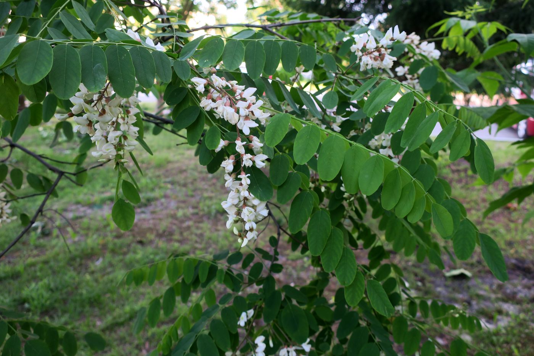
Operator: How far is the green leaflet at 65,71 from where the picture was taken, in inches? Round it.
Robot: Approximately 14 in
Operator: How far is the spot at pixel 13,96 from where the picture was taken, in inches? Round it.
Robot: Approximately 15 in
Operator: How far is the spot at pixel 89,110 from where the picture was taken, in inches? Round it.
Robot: Approximately 16 in
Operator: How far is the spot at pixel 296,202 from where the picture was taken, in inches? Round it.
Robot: Approximately 17 in
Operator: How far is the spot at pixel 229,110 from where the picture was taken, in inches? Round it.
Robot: Approximately 15 in
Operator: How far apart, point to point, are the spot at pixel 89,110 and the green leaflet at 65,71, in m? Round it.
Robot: Approximately 0.04 m
